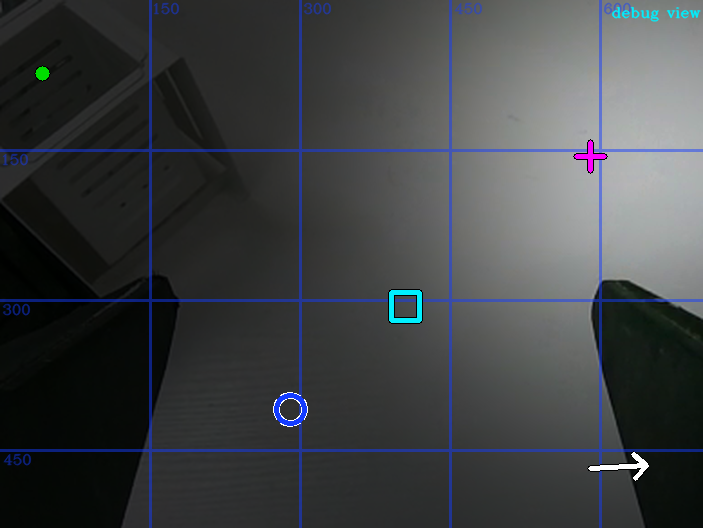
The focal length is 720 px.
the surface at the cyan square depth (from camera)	40.9 centimeters
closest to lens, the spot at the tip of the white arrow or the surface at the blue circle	the spot at the tip of the white arrow
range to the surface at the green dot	39.0 centimeters
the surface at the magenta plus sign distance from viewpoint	43.9 centimeters
